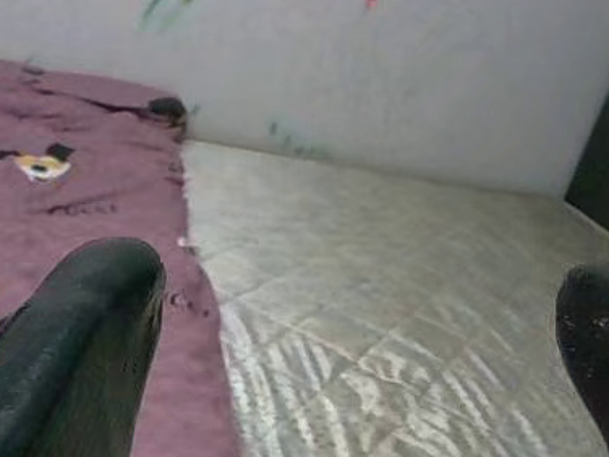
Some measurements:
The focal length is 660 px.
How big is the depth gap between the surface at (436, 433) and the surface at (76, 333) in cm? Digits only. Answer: 64.6
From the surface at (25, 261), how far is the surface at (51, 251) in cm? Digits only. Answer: 3.9
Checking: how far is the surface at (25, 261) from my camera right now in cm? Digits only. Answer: 77.7
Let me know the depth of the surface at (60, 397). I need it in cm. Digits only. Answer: 6.5
